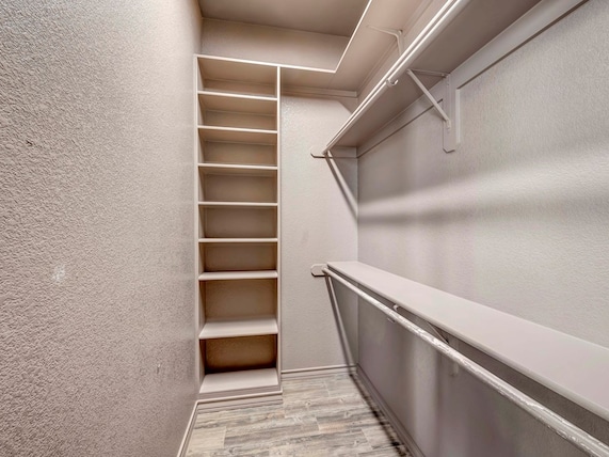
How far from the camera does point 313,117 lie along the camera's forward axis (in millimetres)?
2145

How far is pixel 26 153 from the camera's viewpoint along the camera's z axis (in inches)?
18.8

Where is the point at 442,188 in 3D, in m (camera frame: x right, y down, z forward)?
(0.58, -0.17, 1.14)

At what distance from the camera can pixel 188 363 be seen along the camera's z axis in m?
1.57

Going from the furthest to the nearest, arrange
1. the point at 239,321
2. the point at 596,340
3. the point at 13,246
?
the point at 239,321 → the point at 596,340 → the point at 13,246

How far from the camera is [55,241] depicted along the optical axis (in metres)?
0.55

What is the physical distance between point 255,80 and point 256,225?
42.3 inches

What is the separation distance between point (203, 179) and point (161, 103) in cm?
79

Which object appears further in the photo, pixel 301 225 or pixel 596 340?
pixel 301 225

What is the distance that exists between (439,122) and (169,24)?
128cm

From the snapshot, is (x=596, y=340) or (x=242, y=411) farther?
(x=242, y=411)

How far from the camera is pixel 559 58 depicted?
687mm

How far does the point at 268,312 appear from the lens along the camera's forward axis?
214 cm

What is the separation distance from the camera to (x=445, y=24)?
2.26ft

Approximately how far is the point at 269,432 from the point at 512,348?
1.50m

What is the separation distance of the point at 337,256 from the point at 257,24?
72.8 inches

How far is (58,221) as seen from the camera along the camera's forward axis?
0.55 metres

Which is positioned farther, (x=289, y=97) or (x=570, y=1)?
(x=289, y=97)

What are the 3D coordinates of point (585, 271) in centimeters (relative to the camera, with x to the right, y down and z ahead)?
(67, 10, 63)

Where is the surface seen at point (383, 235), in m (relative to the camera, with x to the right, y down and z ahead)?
(0.50, 0.04, 1.69)

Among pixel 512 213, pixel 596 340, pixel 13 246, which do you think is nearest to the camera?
pixel 13 246

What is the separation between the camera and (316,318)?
2.17m

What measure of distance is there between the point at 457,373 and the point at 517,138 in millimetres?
874
